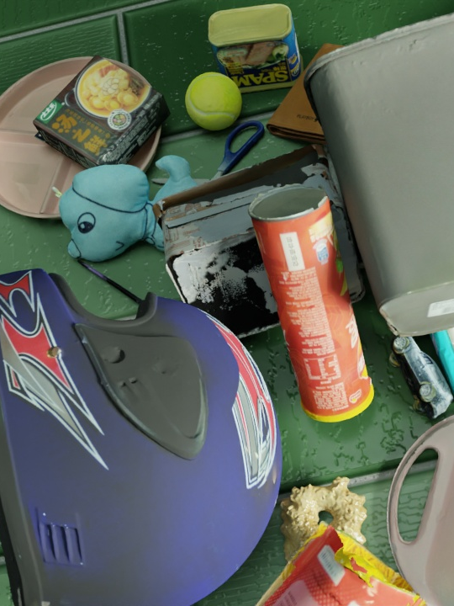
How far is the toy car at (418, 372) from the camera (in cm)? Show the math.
Edge pixels: (397, 336), (439, 416)
True size across the view ~ 8.7 cm
Apparent size = sqrt((439 - 397)**2 + (416 - 336)**2) = 90 px
Focal length ~ 770 px
Depth = focal length * true size / apparent size = 770 * 8.7 / 90 = 74.4 cm
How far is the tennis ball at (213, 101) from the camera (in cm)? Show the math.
Edge pixels: (214, 71), (214, 131)
True size across the view ~ 6.9 cm
Apparent size = 131 - 71 = 60 px
Depth = focal length * true size / apparent size = 770 * 6.9 / 60 = 88.5 cm
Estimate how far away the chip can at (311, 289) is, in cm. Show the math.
Edge pixels: (281, 186), (347, 419)
True size across the view ~ 21.8 cm
Apparent size = sqrt((347 - 281)**2 + (419 - 186)**2) = 242 px
Depth = focal length * true size / apparent size = 770 * 21.8 / 242 = 69.4 cm
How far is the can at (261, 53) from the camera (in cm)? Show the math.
Edge pixels: (211, 47), (298, 47)
True size across the view ~ 10.2 cm
Apparent size = 298 - 211 = 87 px
Depth = focal length * true size / apparent size = 770 * 10.2 / 87 = 90.3 cm
